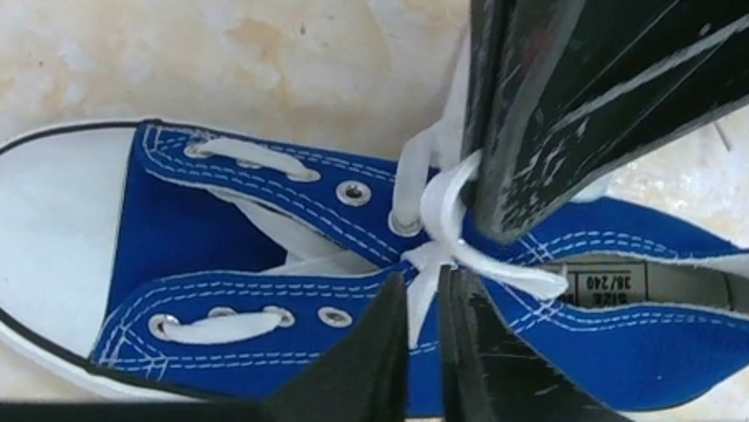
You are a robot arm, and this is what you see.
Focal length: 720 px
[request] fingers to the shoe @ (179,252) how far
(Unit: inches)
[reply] 3.7
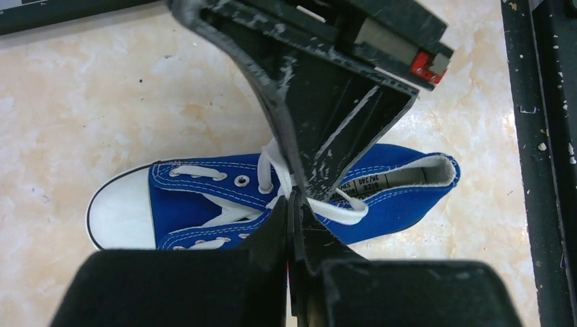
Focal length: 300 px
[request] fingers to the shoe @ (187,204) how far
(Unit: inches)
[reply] 3.4
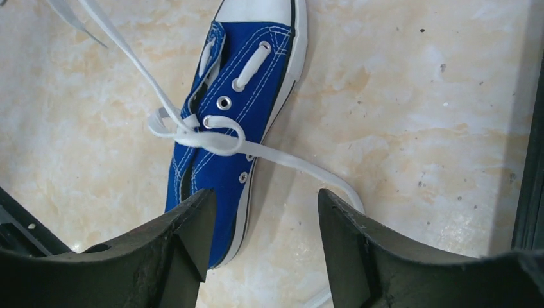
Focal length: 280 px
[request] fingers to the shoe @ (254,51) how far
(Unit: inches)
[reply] 4.1
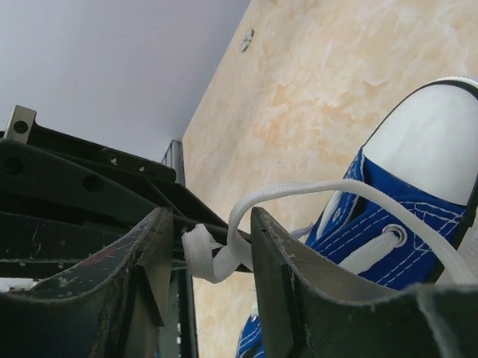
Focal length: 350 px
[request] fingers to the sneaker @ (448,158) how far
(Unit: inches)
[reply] 3.9
